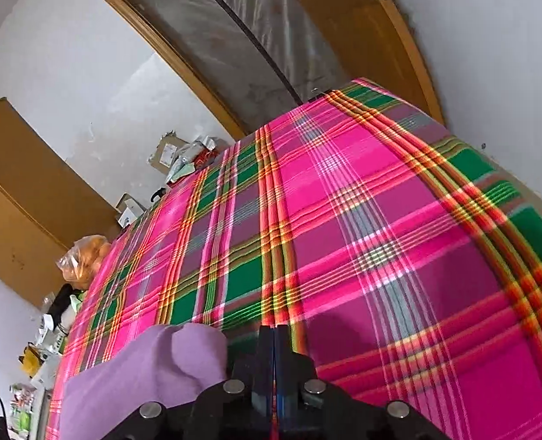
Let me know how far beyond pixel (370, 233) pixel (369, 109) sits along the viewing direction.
13.3 cm.

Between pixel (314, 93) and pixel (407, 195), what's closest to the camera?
Pixel (407, 195).

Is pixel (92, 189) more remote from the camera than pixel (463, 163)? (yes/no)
Yes.

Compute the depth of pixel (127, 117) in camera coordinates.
132.9 cm.

